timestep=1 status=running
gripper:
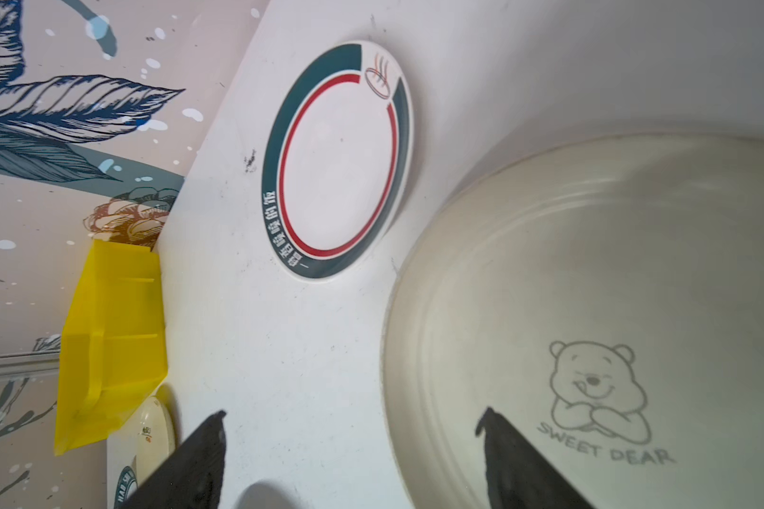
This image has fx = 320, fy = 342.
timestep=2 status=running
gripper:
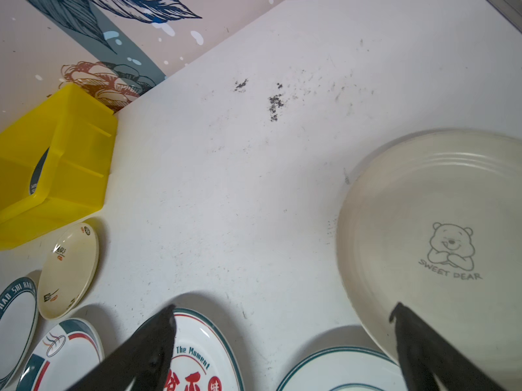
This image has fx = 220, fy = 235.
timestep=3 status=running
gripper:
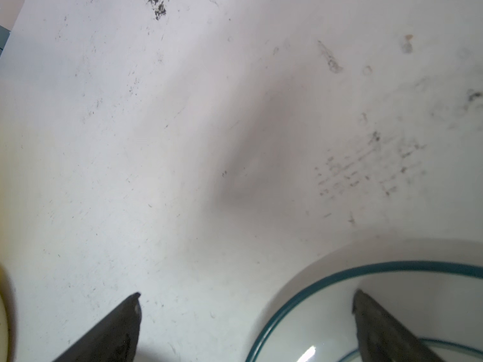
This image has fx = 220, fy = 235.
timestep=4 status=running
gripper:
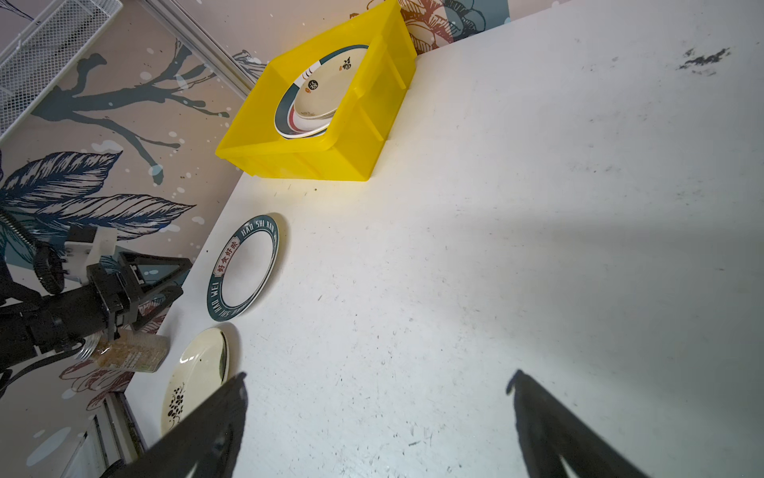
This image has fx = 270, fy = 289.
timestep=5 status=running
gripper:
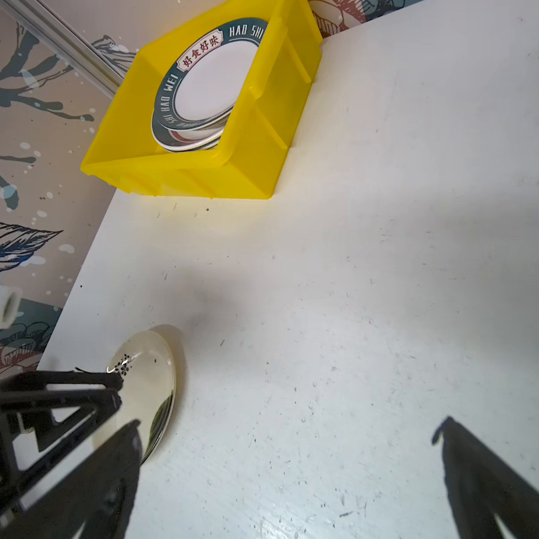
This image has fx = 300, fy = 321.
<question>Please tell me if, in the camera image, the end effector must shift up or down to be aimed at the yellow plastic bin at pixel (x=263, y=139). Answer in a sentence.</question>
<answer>To line up on the yellow plastic bin at pixel (x=263, y=139), the camera view shows the gripper should go up.</answer>
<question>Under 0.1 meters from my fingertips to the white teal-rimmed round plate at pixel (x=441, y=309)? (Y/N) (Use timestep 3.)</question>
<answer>Y</answer>
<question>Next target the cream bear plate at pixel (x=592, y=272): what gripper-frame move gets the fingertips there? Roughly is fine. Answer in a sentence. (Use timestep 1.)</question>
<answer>In gripper coordinates, the offset from the fingertips to the cream bear plate at pixel (x=592, y=272) is 0.11 meters right, 0.01 meters up and 0.06 meters forward.</answer>
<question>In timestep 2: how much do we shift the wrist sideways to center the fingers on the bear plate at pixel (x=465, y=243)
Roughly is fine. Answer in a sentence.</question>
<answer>Laterally, the bear plate at pixel (x=465, y=243) lies away from the gripper tips by 0.16 meters right.</answer>
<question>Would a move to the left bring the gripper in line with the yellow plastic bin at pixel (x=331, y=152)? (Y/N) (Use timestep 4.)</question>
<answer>Y</answer>
